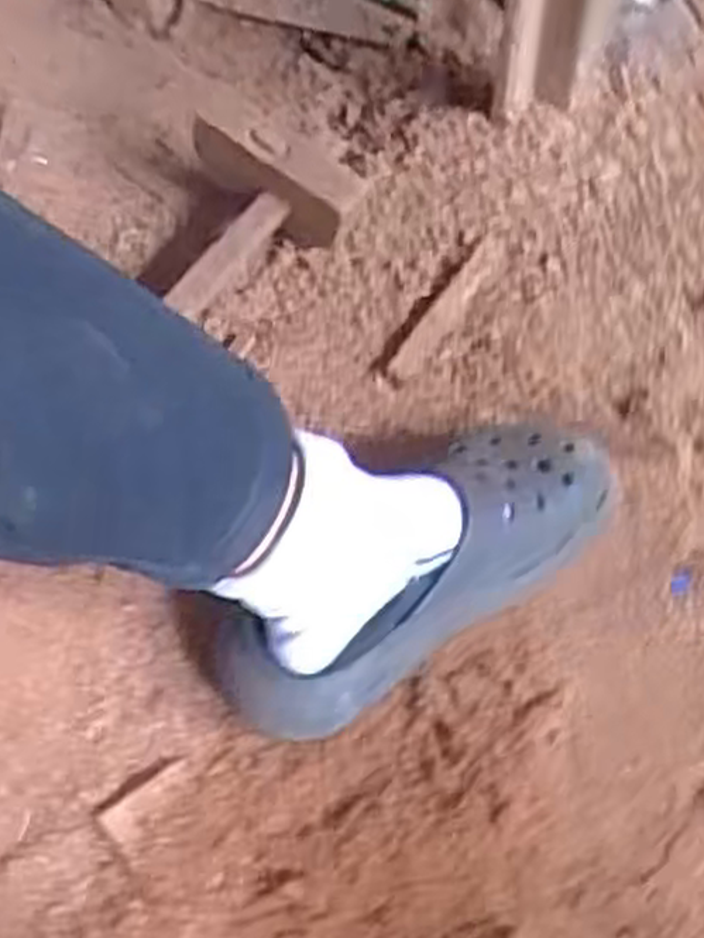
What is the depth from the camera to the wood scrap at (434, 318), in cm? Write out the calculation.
Opposite edges: (496, 241), (388, 379)
Physical size across the line of sight ~ 12.1 cm
Size in pixels = sqrt((496 - 388)**2 + (379 - 241)**2) = 175 px
Focal length ~ 1110 px
Depth = focal length * physical size / size in pixels = 1110 * 12.1 / 175 = 76.7 cm
